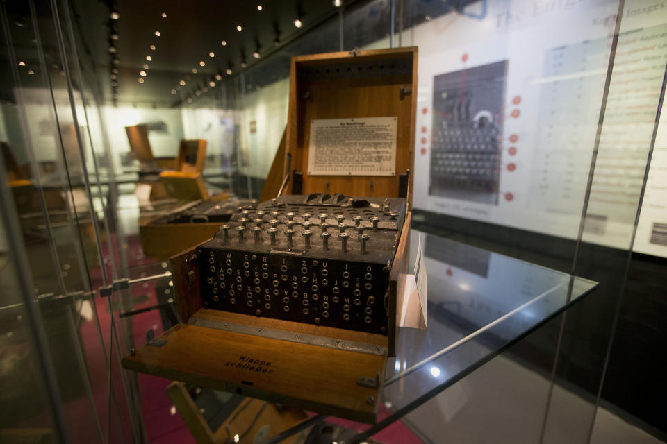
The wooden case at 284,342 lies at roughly forty-six centimetres from the camera.
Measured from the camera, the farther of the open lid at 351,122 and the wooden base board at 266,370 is the open lid.
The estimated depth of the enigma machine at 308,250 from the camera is fifty centimetres.
